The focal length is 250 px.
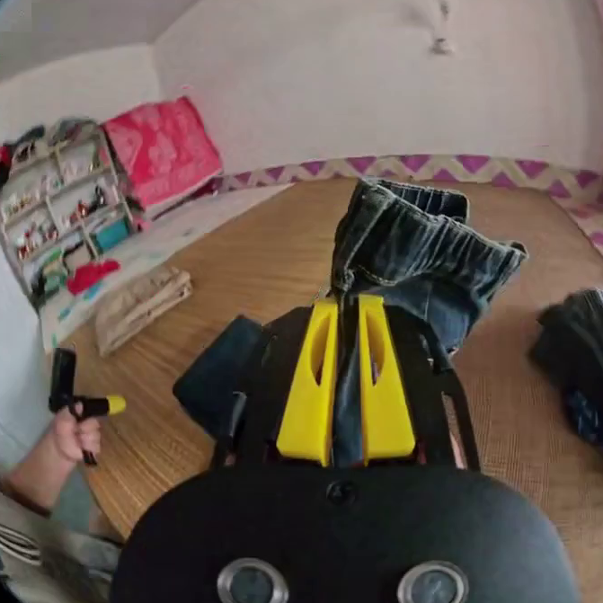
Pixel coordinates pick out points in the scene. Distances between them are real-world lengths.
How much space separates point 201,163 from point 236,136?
1.677 feet

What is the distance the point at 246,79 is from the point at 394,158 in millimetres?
1634

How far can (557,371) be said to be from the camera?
338 mm

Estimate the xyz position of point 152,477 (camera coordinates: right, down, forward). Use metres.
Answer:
(-0.317, 0.343, 0.405)

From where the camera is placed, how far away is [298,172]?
2301 millimetres

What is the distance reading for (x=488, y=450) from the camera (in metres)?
0.30

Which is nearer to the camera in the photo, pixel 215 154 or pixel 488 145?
pixel 488 145

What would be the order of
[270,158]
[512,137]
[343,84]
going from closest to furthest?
[512,137], [343,84], [270,158]

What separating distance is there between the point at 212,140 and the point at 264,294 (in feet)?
8.77

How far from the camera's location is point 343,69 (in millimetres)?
1503

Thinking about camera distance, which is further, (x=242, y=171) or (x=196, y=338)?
(x=242, y=171)

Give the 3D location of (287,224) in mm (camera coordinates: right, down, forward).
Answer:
(-85, -411, 1352)

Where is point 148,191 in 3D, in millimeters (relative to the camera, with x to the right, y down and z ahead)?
(-1587, -1075, 2271)

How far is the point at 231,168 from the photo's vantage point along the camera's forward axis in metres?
2.69

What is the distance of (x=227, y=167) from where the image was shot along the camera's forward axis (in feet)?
8.88

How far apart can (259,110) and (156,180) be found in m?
1.23

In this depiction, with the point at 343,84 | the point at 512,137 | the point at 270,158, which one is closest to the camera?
the point at 512,137

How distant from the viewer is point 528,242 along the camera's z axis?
2.435 ft

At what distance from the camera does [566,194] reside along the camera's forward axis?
3.615 ft

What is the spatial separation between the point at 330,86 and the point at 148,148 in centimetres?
188.2

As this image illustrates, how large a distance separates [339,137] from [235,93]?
48.32 inches

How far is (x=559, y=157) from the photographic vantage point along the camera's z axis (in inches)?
39.62
